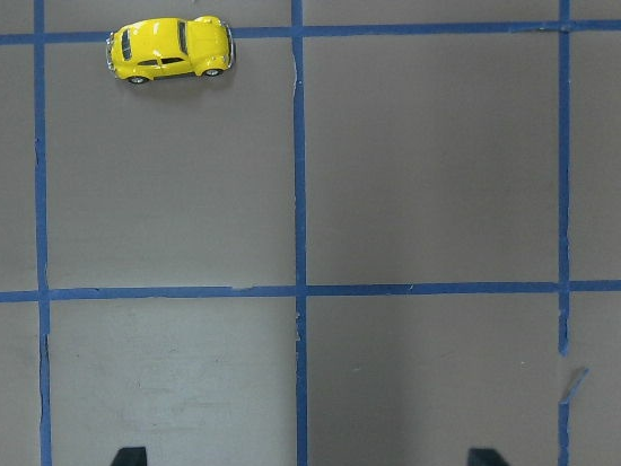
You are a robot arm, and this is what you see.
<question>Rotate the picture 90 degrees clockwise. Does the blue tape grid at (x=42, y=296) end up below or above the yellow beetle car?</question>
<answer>Above</answer>
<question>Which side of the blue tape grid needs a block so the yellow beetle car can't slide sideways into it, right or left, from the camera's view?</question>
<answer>Right</answer>
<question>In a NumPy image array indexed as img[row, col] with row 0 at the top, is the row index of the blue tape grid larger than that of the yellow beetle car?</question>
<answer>Yes</answer>
